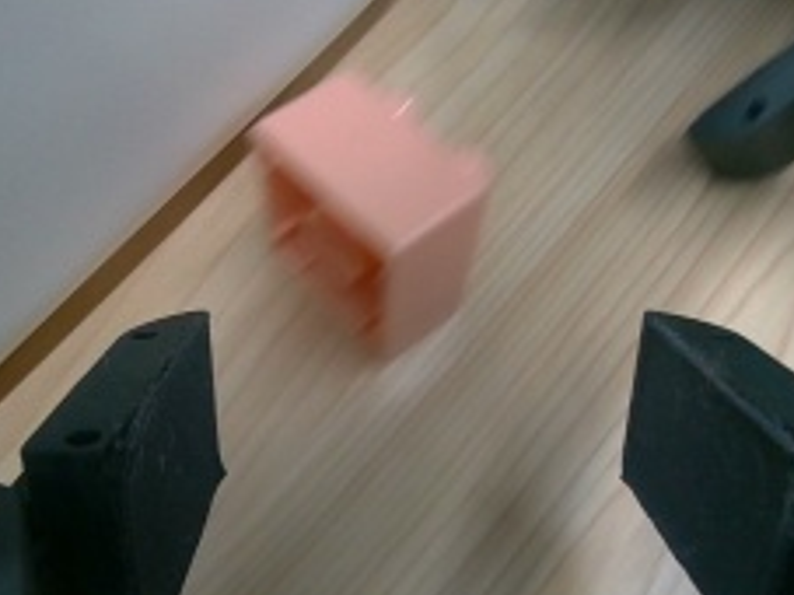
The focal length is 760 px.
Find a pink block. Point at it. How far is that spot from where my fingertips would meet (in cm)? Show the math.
Where the fingertips would meet: pixel (413, 363), depth ≈ 10.8 cm
Pink block: pixel (379, 194), depth ≈ 10.6 cm
Forward = object depth - fingertip depth = 10.6 - 10.8 = -0.2 cm
Right of the fingertips ≈ -0.5 cm
Down from the fingertips ≈ -2.4 cm
Total distance = √(forward² + right² + down²) = √((-0.2)² + (-0.5)² + (-2.4)²) = 2.5 cm
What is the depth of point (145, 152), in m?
0.119
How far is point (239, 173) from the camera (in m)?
0.149
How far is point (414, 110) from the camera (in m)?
0.159
